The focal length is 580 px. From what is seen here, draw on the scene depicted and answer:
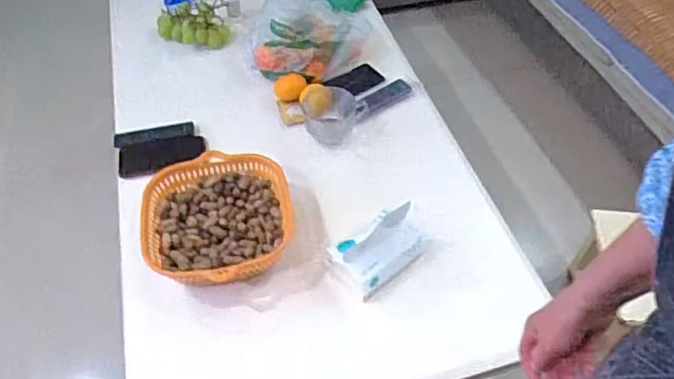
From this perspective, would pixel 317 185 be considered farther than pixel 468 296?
Yes

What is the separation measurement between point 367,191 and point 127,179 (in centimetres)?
43.7

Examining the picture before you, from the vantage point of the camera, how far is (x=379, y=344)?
2.841ft

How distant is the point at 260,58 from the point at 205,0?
192mm

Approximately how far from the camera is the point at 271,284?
920 mm

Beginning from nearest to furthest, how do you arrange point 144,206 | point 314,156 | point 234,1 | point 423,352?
point 423,352 → point 144,206 → point 314,156 → point 234,1

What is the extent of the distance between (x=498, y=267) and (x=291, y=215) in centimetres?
35.1

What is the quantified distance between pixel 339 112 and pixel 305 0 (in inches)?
11.19

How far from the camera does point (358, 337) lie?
87.5 cm

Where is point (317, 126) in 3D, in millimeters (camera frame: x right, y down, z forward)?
(-36, -117, 1082)

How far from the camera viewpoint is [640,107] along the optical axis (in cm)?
153.9

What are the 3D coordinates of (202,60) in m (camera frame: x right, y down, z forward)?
(-0.299, -0.287, 1.285)

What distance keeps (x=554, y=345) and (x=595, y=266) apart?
0.103 m

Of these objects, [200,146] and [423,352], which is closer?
[423,352]

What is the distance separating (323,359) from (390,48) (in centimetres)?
70.3

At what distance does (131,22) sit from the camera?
4.394 ft

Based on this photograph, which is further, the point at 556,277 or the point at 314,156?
the point at 556,277

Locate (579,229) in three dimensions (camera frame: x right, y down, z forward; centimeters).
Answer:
(77.4, 12.6, 182.8)

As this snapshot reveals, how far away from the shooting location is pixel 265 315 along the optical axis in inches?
35.31

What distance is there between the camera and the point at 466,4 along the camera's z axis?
2.009m

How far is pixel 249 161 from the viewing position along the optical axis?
3.225 ft

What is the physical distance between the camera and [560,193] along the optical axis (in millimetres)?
1818

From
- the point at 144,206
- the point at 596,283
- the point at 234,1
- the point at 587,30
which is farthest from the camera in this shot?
the point at 587,30
